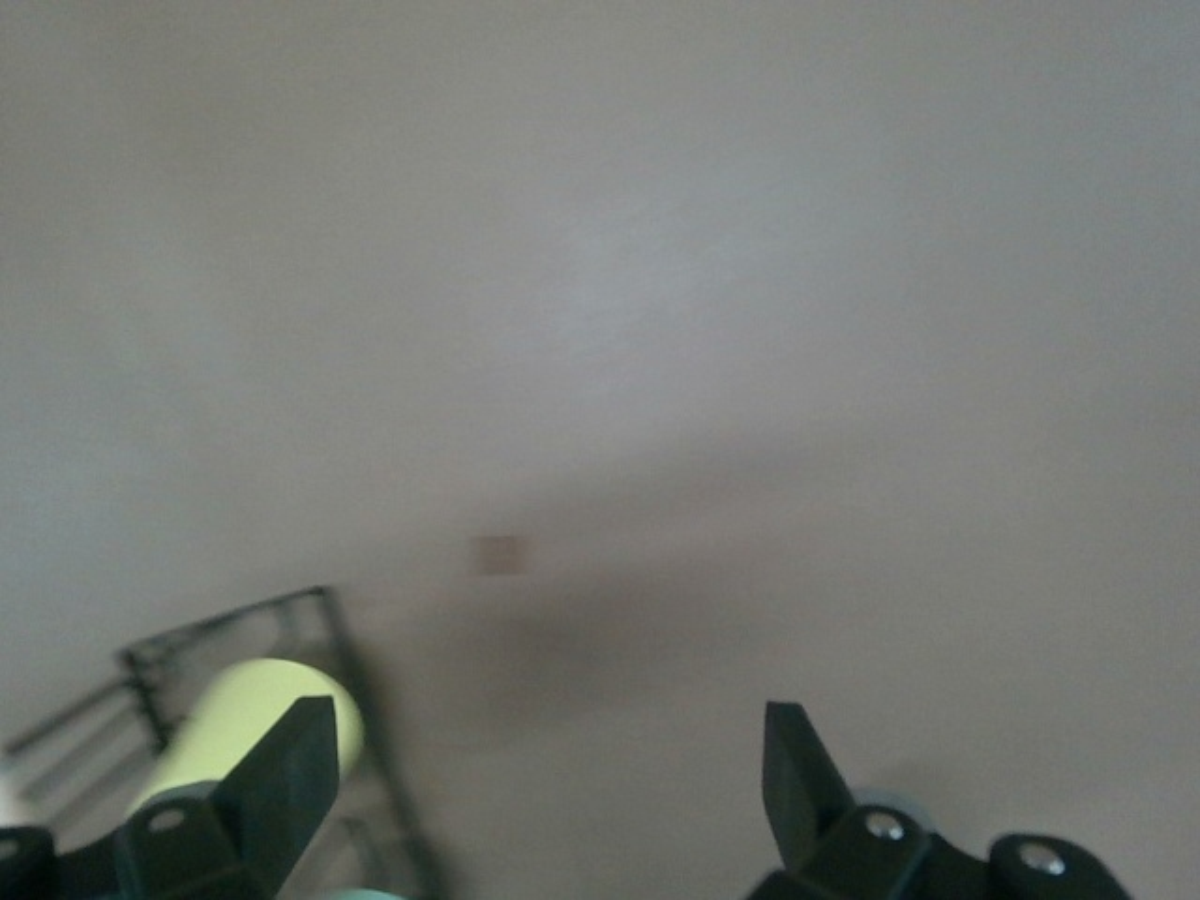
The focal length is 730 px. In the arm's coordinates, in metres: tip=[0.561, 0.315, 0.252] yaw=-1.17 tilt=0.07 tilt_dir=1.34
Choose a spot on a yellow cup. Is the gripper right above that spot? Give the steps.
Yellow cup: pixel (235, 720)
Going straight down, the gripper lands at: (606, 523)
Offset right in the image ≈ -0.149 m
Offset up in the image ≈ -0.060 m
Image right, in the arm's axes = (cos(yaw), sin(yaw)) = (cos(-1.17), sin(-1.17)) = (0.390, -0.921)
Image up, in the arm's axes = (-sin(yaw), cos(yaw)) = (0.921, 0.390)
Move = offset right × image right + offset up × image up = -0.149 × (0.390, -0.921) + (-0.060) × (0.921, 0.390) = (-0.113, 0.114) m
Target = tip + move = (0.561, 0.315) + (-0.113, 0.114) = (0.448, 0.429) m
Distance to move = √((-0.113)² + 0.114²) = 0.161 m
Lined up (within 0.02 m)? 0.161 ≥ 0.02, so no
